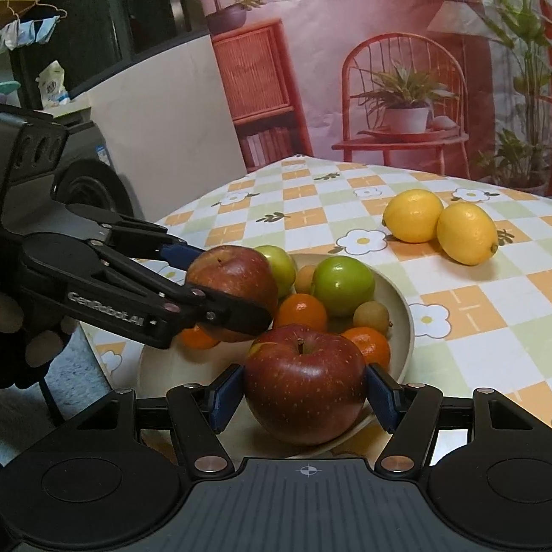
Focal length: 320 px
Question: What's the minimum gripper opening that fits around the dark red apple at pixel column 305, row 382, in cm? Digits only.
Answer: 5.0

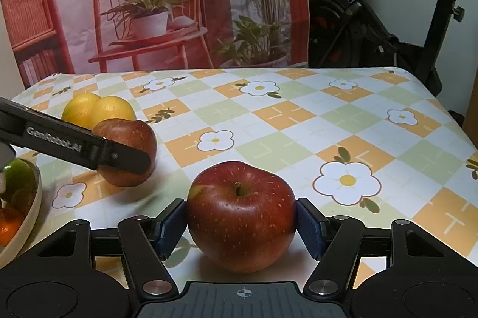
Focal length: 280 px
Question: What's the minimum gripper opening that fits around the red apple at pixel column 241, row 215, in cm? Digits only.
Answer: 5.0

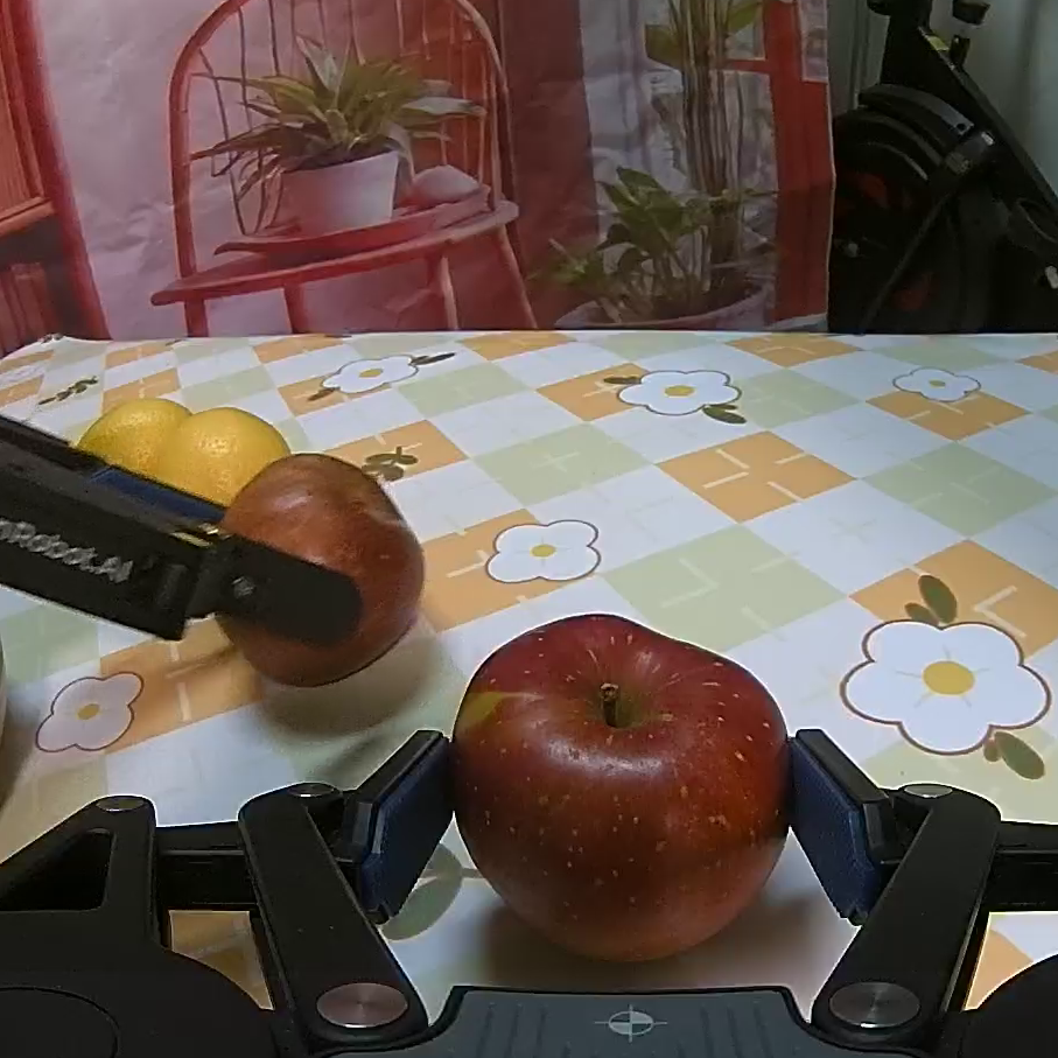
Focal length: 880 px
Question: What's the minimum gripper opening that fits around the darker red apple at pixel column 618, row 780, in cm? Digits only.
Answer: 5.2

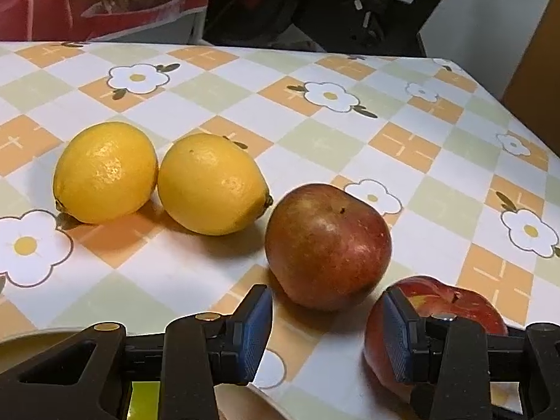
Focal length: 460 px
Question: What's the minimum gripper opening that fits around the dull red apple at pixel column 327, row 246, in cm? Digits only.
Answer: 6.4

